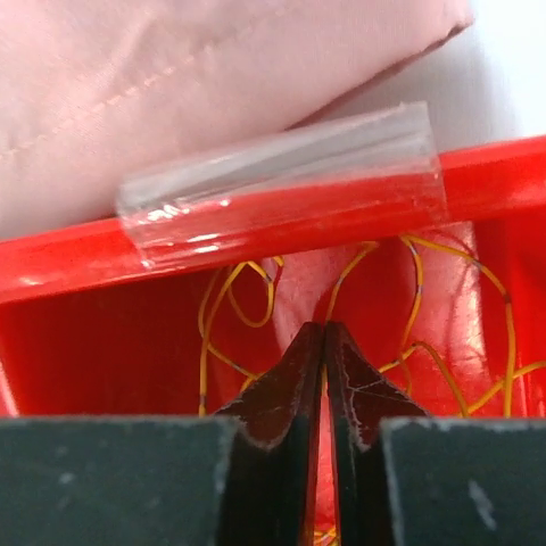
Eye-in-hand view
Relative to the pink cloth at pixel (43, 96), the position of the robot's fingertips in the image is lower.
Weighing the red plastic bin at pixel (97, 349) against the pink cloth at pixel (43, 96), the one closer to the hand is the red plastic bin.
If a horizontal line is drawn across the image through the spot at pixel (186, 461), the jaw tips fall above it.
